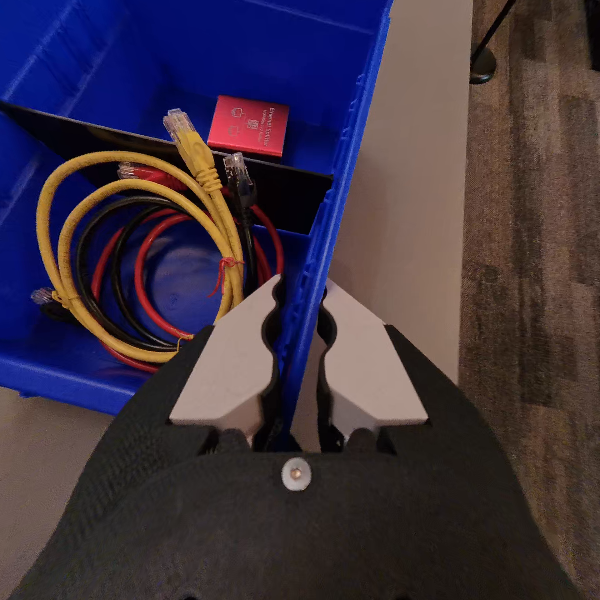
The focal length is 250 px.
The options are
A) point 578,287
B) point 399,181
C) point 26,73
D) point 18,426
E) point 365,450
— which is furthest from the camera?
point 578,287

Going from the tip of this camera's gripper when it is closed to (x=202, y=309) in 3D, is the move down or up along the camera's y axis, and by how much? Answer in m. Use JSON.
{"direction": "down", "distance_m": 0.023}

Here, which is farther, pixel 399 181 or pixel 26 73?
pixel 399 181

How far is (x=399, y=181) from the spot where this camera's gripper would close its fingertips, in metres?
0.17

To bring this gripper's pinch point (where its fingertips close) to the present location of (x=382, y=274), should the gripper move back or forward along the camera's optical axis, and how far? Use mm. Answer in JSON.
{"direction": "forward", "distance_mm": 69}

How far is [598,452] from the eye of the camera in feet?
2.84

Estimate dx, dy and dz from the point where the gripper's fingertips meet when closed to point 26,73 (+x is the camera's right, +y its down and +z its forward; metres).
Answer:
(-0.168, -0.123, 0.001)

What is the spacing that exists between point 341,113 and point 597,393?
1.34 metres

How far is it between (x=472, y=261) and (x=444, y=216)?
94.2cm

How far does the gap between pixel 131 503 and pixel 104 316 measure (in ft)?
0.54

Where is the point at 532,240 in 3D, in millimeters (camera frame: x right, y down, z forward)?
(962, -247, 1039)

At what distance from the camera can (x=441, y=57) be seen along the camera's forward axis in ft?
0.94

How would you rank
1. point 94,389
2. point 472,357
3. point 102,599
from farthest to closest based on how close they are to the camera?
point 472,357 → point 94,389 → point 102,599

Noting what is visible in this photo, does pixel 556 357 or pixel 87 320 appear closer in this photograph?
pixel 87 320

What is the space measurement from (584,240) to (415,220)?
137.0 centimetres

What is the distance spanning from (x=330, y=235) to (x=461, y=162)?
0.759 feet

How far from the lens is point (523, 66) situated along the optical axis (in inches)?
49.66

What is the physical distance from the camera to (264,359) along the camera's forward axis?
80mm

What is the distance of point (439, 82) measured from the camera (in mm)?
276

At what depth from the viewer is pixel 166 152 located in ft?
0.50

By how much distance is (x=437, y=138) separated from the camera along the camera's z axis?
25.8cm

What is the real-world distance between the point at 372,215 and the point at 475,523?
8.93 inches

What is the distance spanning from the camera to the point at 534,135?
3.823 feet

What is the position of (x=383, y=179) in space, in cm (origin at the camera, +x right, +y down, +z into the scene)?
(8.1, -11.6, 24.4)

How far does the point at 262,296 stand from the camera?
0.11 m

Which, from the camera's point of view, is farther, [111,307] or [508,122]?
[508,122]

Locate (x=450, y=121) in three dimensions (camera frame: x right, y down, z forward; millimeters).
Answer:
(158, -188, 264)
